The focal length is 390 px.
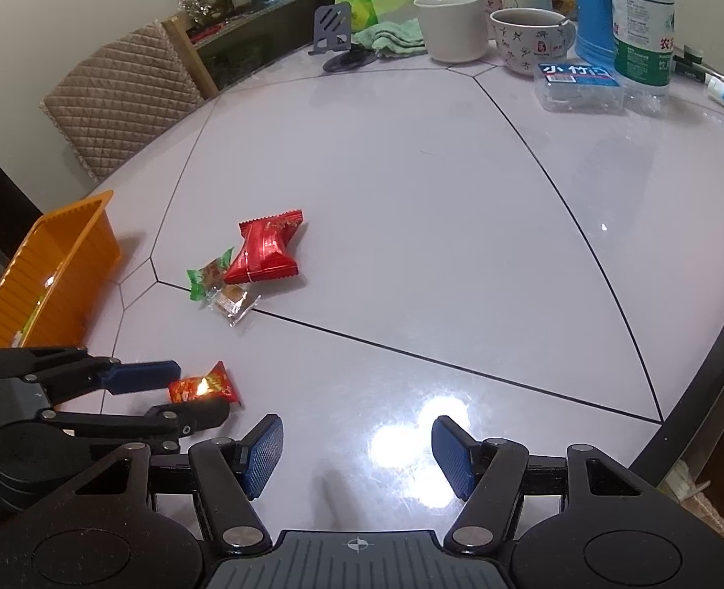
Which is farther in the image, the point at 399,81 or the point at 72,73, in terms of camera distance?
the point at 72,73

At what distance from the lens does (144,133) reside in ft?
3.272

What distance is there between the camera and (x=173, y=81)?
0.953m

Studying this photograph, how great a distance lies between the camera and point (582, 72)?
0.974 ft

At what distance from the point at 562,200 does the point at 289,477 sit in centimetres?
25.8

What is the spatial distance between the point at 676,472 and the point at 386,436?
160 mm

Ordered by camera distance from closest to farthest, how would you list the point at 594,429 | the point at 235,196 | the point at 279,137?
the point at 594,429, the point at 235,196, the point at 279,137

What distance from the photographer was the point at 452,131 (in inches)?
13.07

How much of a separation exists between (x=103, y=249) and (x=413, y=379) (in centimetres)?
33.8

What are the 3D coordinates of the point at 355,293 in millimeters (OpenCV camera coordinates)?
(-4, -1, 254)

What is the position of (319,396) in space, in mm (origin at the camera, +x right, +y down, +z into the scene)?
(-24, 58, 219)

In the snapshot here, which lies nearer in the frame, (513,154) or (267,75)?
(513,154)

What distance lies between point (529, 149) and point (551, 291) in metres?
0.147

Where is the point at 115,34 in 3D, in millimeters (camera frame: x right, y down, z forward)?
(-800, -886, 889)

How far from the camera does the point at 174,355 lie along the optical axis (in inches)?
10.57

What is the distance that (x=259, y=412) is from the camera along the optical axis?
0.223 m

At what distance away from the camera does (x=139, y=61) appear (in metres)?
0.866

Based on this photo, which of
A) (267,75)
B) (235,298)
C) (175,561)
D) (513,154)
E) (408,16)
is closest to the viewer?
(175,561)

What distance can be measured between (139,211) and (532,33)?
0.487m

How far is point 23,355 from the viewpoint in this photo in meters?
0.163

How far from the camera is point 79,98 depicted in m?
0.822

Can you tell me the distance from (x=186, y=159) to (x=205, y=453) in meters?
0.478
